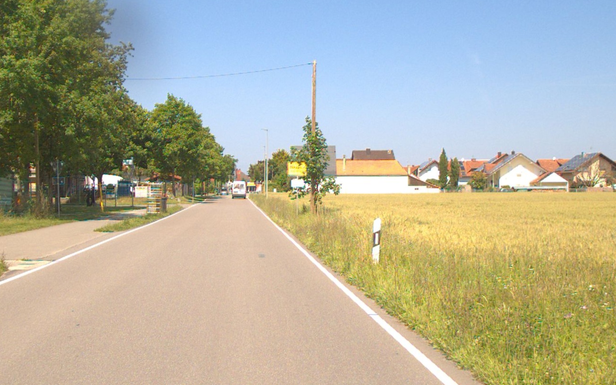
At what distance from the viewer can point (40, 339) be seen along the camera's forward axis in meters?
7.72

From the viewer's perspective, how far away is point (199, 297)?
11.0 m

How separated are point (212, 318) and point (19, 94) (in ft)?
85.2

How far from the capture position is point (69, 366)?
661cm

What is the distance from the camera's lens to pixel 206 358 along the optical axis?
23.1 feet

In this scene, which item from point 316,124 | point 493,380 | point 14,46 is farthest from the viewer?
point 316,124

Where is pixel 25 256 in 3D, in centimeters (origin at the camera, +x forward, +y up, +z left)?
(1766, -143, 664)

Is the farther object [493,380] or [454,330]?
[454,330]

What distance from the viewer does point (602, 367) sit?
19.4 ft

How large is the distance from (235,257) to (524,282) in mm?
9356

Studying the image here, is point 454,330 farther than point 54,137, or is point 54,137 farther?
point 54,137

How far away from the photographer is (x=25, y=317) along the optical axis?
910 centimetres

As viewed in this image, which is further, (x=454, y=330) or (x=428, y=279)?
(x=428, y=279)

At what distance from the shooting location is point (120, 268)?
595 inches

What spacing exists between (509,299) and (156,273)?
7511mm

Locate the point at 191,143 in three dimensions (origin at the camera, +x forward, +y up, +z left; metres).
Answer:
(78.72, 4.83, 12.03)

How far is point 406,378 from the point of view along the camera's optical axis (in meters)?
6.50

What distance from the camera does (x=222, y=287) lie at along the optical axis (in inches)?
485

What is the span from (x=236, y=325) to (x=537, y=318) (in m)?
3.30

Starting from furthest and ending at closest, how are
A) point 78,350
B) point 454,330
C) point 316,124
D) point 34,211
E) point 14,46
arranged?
1. point 316,124
2. point 34,211
3. point 14,46
4. point 454,330
5. point 78,350

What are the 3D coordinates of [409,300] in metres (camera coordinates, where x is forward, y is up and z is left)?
(9.78, -1.30, -1.27)

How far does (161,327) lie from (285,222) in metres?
24.7

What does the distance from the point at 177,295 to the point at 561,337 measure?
585 centimetres
